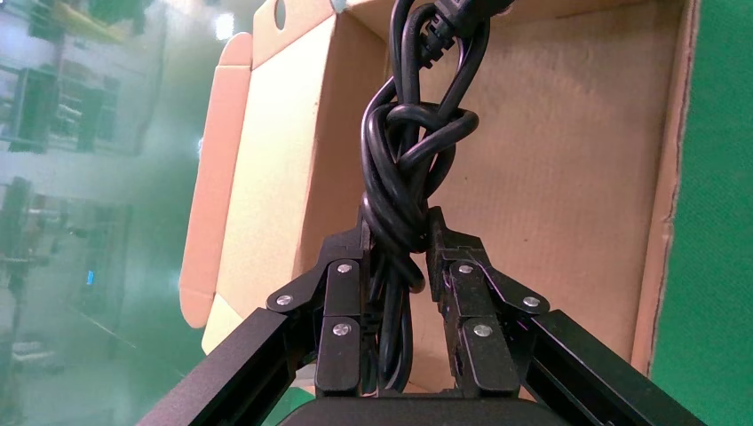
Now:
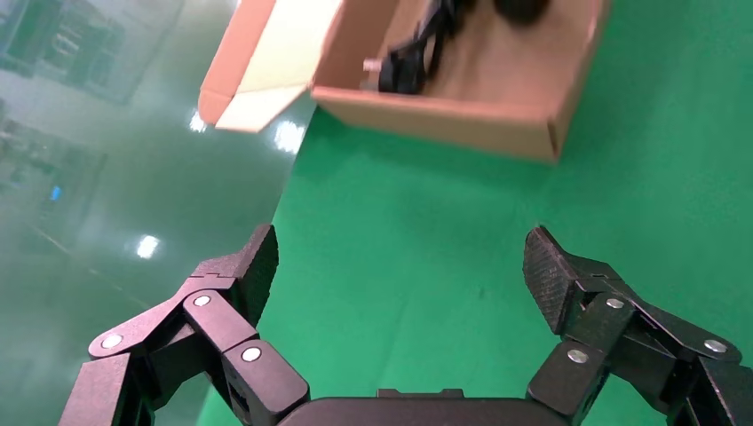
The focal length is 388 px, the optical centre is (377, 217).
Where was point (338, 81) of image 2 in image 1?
hidden
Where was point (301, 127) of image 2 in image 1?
hidden
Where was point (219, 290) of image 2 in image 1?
on the gripper
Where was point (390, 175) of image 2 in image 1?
out of view
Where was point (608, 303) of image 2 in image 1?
on the gripper
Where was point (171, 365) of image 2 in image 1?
on the gripper
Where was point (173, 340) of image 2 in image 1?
on the gripper
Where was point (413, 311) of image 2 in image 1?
out of view
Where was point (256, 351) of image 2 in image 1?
on the gripper
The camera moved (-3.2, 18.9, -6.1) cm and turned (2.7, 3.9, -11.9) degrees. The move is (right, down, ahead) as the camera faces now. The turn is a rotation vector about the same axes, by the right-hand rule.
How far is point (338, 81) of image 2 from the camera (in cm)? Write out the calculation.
Match in image 1: hidden, so can't triangulate
Estimated depth ≈ 31.3 cm
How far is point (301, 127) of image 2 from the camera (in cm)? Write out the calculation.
Match in image 1: hidden, so can't triangulate
Estimated depth ≈ 35.1 cm
